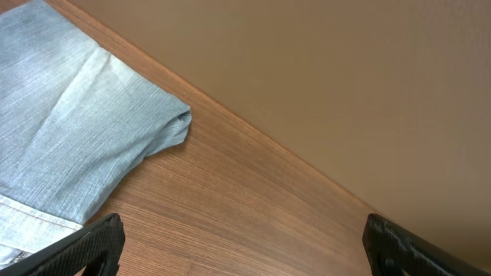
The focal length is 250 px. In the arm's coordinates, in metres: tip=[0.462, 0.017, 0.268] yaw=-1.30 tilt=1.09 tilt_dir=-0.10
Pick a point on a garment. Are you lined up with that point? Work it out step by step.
Garment: pixel (89, 118)
Going straight down, the gripper lands at: (112, 260)
Error right in the picture: about -0.071 m
Error up in the picture: about 0.158 m
Picture right, in the arm's axes = (cos(yaw), sin(yaw)) = (cos(-1.30), sin(-1.30)) = (0.267, -0.964)
Picture up, in the arm's axes = (-sin(yaw), cos(yaw)) = (0.964, 0.267)
Move = error right * picture right + error up * picture up = -0.071 * (0.267, -0.964) + 0.158 * (0.964, 0.267) = (0.133, 0.111) m
New position = tip + move = (0.462, 0.017) + (0.133, 0.111) = (0.595, 0.128) m
Distance to move = sqrt(0.133^2 + 0.111^2) = 0.173 m
Lined up (within 0.02 m)? 0.173 >= 0.02, so no
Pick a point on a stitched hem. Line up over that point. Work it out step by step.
Stitched hem: pixel (33, 229)
Going straight down, the gripper lands at: (112, 260)
Error right in the picture: about -0.081 m
Error up in the picture: about 0.022 m
Picture right, in the arm's axes = (cos(yaw), sin(yaw)) = (cos(-1.30), sin(-1.30)) = (0.267, -0.964)
Picture up, in the arm's axes = (-sin(yaw), cos(yaw)) = (0.964, 0.267)
Move = error right * picture right + error up * picture up = -0.081 * (0.267, -0.964) + 0.022 * (0.964, 0.267) = (0.000, 0.084) m
New position = tip + move = (0.462, 0.017) + (0.000, 0.084) = (0.462, 0.101) m
Distance to move = sqrt(0.000^2 + 0.084^2) = 0.084 m
Lined up before the move (within 0.02 m)? 0.084 >= 0.02, so no
